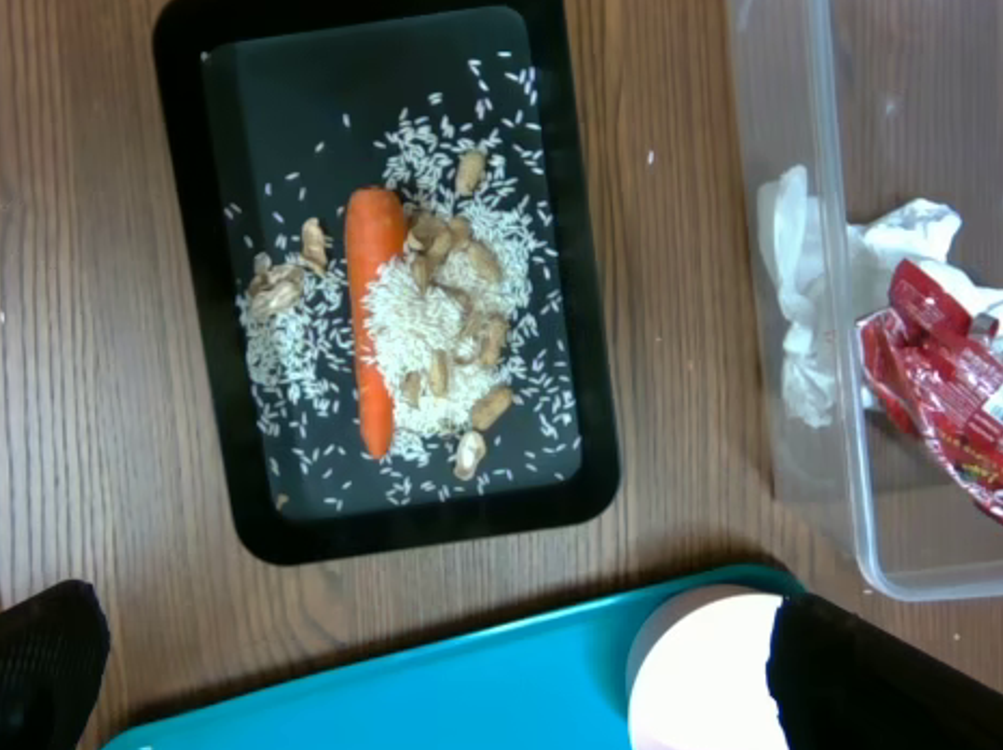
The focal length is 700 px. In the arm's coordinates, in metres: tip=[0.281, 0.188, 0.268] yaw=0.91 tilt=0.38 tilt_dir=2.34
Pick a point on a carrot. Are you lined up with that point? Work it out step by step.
Carrot: at (378, 231)
Spot straight below the gripper: (409, 401)
Error right in the picture ≈ -0.015 m
Error up in the picture ≈ 0.082 m
Picture right, in the arm's axes = (cos(yaw), sin(yaw)) = (cos(0.91), sin(0.91)) = (0.614, 0.790)
Picture up, in the arm's axes = (-sin(yaw), cos(yaw)) = (-0.790, 0.614)
Move = error right × picture right + error up × picture up = -0.015 × (0.614, 0.790) + 0.082 × (-0.790, 0.614) = (-0.074, 0.038) m
Target = tip + move = (0.281, 0.188) + (-0.074, 0.038) = (0.207, 0.226) m
Distance to move = √((-0.074)² + 0.038²) = 0.083 m
Lined up (within 0.02 m)? 0.083 ≥ 0.02, so no
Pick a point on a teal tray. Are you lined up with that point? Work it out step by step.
Teal tray: at (507, 692)
Spot straight below the gripper: (409, 401)
Error right in the picture ≈ 0.055 m
Error up in the picture ≈ -0.161 m
Picture right, in the arm's axes = (cos(yaw), sin(yaw)) = (cos(0.91), sin(0.91)) = (0.614, 0.790)
Picture up, in the arm's axes = (-sin(yaw), cos(yaw)) = (-0.790, 0.614)
Move = error right × picture right + error up × picture up = 0.055 × (0.614, 0.790) + (-0.161) × (-0.790, 0.614) = (0.161, -0.055) m
Target = tip + move = (0.281, 0.188) + (0.161, -0.055) = (0.442, 0.133) m
Distance to move = √(0.161² + (-0.055)²) = 0.170 m
Lined up (within 0.02 m)? 0.170 ≥ 0.02, so no
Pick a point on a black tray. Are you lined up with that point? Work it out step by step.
Black tray: at (249, 93)
Spot straight below the gripper: (409, 401)
Error right in the picture ≈ -0.081 m
Error up in the picture ≈ 0.153 m
Picture right, in the arm's axes = (cos(yaw), sin(yaw)) = (cos(0.91), sin(0.91)) = (0.614, 0.790)
Picture up, in the arm's axes = (-sin(yaw), cos(yaw)) = (-0.790, 0.614)
Move = error right × picture right + error up × picture up = -0.081 × (0.614, 0.790) + 0.153 × (-0.790, 0.614) = (-0.171, 0.030) m
Target = tip + move = (0.281, 0.188) + (-0.171, 0.030) = (0.110, 0.218) m
Distance to move = √((-0.171)² + 0.030²) = 0.174 m
Lined up (within 0.02 m)? 0.174 ≥ 0.02, so no
